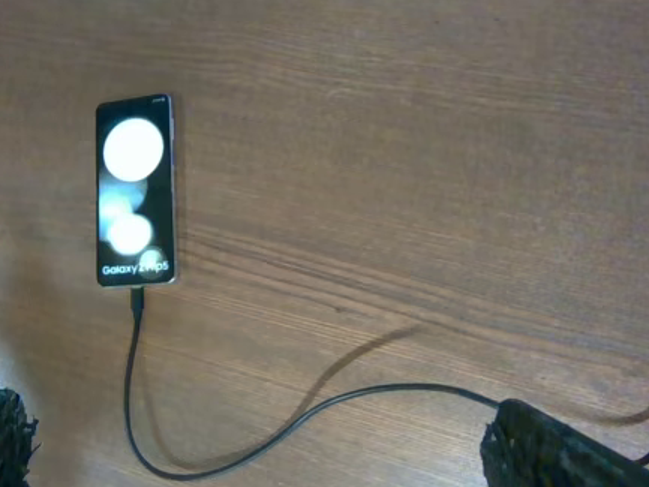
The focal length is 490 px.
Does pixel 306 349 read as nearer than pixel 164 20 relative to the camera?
Yes

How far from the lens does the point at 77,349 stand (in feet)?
1.27

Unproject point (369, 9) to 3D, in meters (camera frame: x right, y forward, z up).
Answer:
(0.037, 0.415, 0.197)

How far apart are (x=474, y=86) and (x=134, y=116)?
11.14 inches

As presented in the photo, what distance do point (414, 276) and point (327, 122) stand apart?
0.14 metres

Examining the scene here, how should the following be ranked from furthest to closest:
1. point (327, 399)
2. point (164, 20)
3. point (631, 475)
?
1. point (164, 20)
2. point (327, 399)
3. point (631, 475)

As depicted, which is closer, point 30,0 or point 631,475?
point 631,475

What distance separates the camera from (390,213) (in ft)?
1.27

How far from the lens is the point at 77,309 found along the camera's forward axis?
39.3 cm

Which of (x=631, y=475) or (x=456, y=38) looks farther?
(x=456, y=38)

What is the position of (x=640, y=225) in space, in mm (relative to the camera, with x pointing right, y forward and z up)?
(222, 373, 13)

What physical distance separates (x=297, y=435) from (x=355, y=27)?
332 millimetres

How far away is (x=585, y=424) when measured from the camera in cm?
35.5

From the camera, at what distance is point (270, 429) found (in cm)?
36.9

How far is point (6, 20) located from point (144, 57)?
16.2 cm

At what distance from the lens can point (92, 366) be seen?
15.15 inches

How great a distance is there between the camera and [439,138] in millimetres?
393

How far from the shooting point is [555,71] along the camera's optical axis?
1.295 feet

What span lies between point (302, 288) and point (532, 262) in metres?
0.17

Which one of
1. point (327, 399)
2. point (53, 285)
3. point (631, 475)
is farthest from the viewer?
point (53, 285)

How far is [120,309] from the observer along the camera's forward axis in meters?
0.39

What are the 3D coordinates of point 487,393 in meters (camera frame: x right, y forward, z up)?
(0.114, 0.362, -0.107)

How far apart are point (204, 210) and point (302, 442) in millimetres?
198
